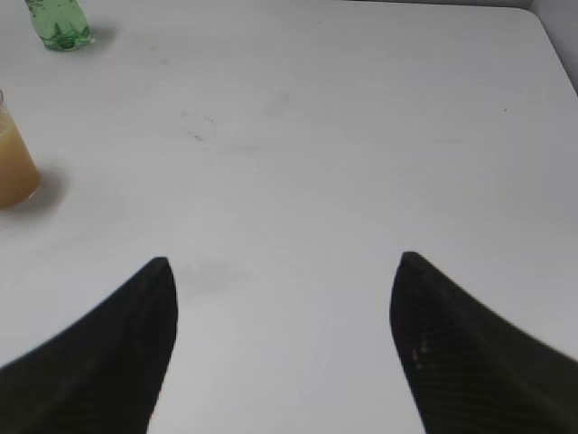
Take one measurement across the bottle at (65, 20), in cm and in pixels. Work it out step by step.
True size ≈ 6.0 cm
Endpoints: (35, 29), (84, 15)
Size in pixels = √((84 - 35)² + (29 - 15)²) = 51 px
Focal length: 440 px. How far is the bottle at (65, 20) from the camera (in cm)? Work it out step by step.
Depth = focal length × true size / size in pixels = 440 × 6.0 / 51 = 51.8 cm
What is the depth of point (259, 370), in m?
0.314
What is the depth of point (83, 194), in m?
0.413
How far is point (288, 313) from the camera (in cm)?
34.1
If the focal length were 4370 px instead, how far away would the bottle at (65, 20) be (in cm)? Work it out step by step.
Depth = focal length × true size / size in pixels = 4370 × 6.0 / 51 = 514.1 cm
